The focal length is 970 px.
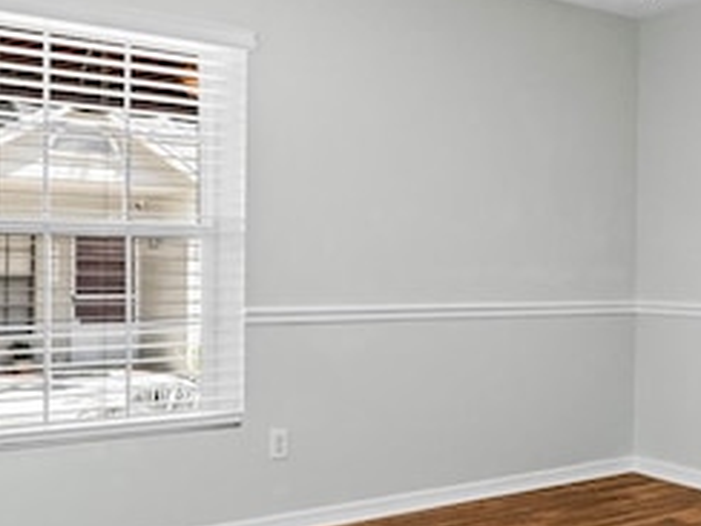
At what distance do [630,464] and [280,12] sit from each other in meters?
2.87

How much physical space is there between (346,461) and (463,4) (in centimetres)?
213

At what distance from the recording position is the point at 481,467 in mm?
4496

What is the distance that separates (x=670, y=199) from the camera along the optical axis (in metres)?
4.80

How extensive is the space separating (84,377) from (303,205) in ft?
3.53

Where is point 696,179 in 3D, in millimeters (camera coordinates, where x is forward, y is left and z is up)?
(4655, -1725, 415)

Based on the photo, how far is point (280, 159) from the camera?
13.1 ft

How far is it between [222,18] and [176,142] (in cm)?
51

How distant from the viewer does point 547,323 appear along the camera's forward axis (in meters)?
4.71

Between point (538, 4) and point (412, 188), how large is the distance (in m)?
1.19

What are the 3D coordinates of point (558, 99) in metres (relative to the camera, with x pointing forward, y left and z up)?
(4.74, -1.04, 0.81)

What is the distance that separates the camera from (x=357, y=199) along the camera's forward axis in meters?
4.17

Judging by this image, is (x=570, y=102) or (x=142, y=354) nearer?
(x=142, y=354)

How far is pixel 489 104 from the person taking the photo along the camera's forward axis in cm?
453

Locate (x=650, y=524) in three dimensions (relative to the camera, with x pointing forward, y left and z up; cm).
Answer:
(394, -126, -110)

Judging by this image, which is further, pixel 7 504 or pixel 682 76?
pixel 682 76

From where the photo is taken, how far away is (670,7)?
4.73 meters

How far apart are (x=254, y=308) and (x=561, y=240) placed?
66.2 inches

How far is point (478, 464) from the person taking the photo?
14.7 ft

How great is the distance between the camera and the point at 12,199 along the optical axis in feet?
11.5
